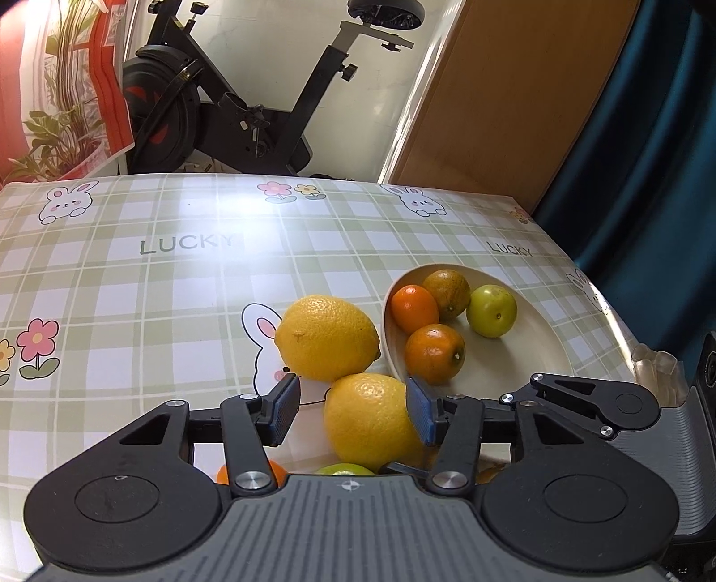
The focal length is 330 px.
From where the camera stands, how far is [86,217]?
0.245m

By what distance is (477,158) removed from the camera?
1.860ft

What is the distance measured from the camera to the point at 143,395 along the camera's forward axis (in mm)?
167

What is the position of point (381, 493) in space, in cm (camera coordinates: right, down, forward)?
(0.5, 3.6, 5.6)

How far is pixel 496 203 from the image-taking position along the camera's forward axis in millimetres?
541

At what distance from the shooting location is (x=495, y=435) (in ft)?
0.294

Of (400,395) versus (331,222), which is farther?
(331,222)

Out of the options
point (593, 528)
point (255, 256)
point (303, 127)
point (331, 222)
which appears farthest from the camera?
point (303, 127)

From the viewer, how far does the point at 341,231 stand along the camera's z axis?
336mm

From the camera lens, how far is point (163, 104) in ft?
2.509

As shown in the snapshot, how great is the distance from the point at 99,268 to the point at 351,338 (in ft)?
0.703

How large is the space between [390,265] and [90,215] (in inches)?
12.22

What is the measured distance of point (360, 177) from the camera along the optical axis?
1229 mm

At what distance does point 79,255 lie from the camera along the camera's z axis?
8.43 inches

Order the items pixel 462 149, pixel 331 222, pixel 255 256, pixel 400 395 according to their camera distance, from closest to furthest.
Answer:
1. pixel 400 395
2. pixel 255 256
3. pixel 331 222
4. pixel 462 149

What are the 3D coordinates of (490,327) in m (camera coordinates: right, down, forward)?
(0.111, 0.022, 0.260)

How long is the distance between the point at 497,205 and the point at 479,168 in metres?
0.099

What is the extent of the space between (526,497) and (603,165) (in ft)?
2.197

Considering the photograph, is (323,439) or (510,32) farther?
(510,32)

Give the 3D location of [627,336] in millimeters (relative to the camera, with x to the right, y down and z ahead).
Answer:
(412, 55, 380)

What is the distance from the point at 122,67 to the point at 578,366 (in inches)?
51.74

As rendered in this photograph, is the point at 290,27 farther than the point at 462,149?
Yes

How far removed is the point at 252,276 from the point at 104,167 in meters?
0.949
